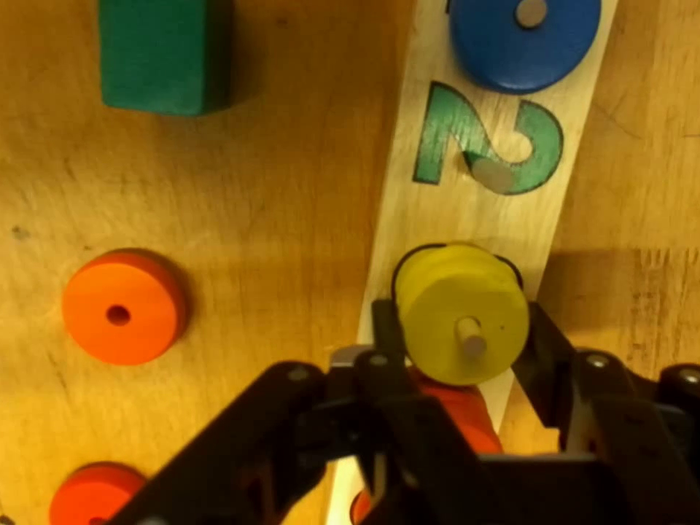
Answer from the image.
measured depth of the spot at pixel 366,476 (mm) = 118
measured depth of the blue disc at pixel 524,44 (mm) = 131
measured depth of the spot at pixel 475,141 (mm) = 151
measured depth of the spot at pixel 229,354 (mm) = 185
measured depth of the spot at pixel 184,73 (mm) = 124
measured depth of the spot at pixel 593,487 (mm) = 88
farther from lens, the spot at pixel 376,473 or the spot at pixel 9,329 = spot at pixel 9,329
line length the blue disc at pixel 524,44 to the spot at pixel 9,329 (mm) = 181
